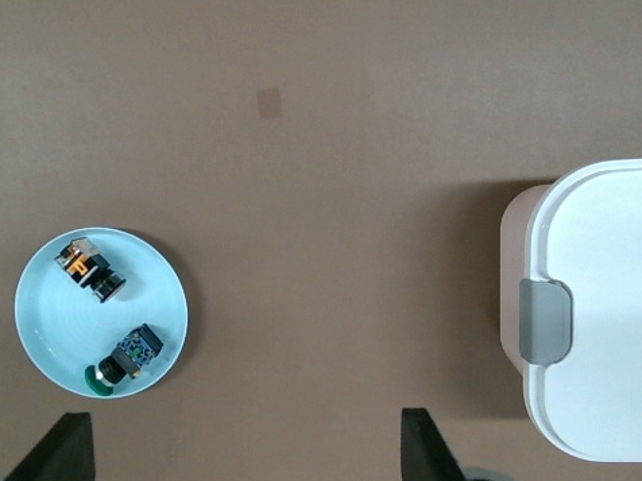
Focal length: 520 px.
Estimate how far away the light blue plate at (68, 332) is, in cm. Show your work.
Actual span ≈ 18.2 cm
Opposite edges: (15, 313), (186, 313)
Span in pixels = 186 − 15 = 171 px
Distance from the camera = focal length × actual span ÷ span in pixels = 520 × 18.2 ÷ 171 = 55.3 cm
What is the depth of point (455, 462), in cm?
11.9
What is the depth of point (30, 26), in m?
0.535
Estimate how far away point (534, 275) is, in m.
0.400
